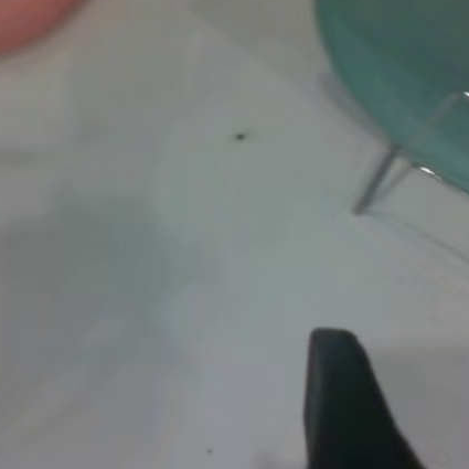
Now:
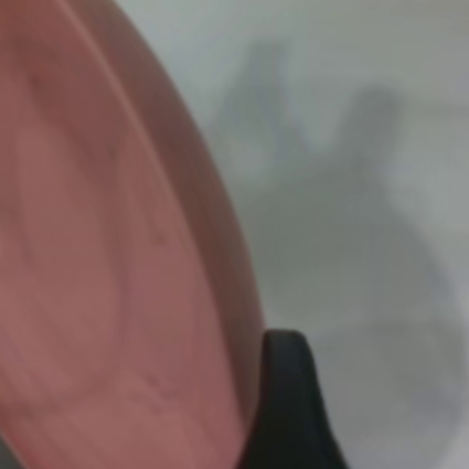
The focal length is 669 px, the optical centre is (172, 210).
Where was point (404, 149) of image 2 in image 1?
[117, 125]
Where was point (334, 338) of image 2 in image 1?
[70, 289]
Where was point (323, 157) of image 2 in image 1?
[51, 134]
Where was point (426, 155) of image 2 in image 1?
[134, 129]
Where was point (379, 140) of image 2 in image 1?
[96, 118]
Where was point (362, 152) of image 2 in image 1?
[83, 129]
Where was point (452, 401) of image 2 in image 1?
[166, 324]
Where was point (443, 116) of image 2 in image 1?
[145, 97]
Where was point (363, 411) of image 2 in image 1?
[97, 346]
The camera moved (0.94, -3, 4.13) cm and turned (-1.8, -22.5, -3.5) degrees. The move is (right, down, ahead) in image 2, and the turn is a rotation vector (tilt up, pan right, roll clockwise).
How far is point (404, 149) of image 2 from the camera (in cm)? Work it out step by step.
In image 1: (117, 125)
Lens distortion: small
Without the rotation = (117, 125) rotated by (1.8, 22.5, 3.5) degrees = (393, 104)
Disparity in y = 104 - 149 = -45 px
Pixels from centre = 104 - 210 = -106 px
Depth = (focal length * move down - pixels from centre * move ahead) / disparity = (669 * (-3) - (-106) * 4.13) / (-45) = (-2007 - (-437.78)) / (-45) = -1569.22 / (-45) = 34.9 cm
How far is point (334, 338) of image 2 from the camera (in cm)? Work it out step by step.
In image 1: (70, 289)
Lens distortion: small
Without the rotation = (70, 289) rotated by (1.8, 22.5, 3.5) degrees = (332, 270)
Disparity in y = 270 - 338 = -68 px
Pixels from centre = 270 - 210 = 60 px
Depth = (focal length * move down - pixels from centre * move ahead) / disparity = (669 * (-3) - 60 * 4.13) / (-68) = (-2007 - 247.8) / (-68) = -2254.8 / (-68) = 33.2 cm
